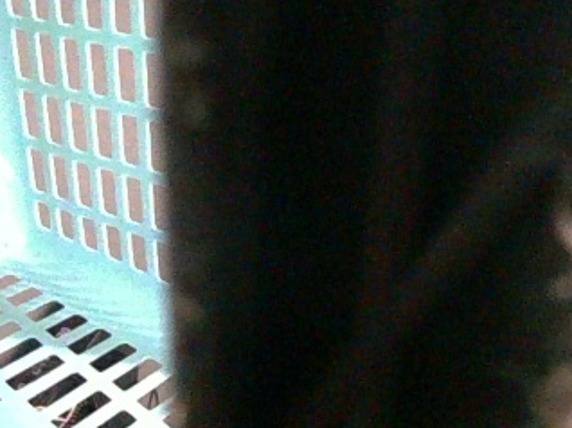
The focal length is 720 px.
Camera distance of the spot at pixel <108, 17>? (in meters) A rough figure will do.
About 0.28 m
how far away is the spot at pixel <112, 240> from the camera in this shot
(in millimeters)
About 318 mm
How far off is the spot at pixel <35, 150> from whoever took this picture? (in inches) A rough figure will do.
About 13 in
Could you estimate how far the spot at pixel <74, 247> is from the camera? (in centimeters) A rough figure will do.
About 33 cm
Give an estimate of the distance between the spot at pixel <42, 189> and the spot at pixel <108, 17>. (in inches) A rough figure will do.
About 4 in
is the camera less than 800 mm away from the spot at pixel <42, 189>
Yes
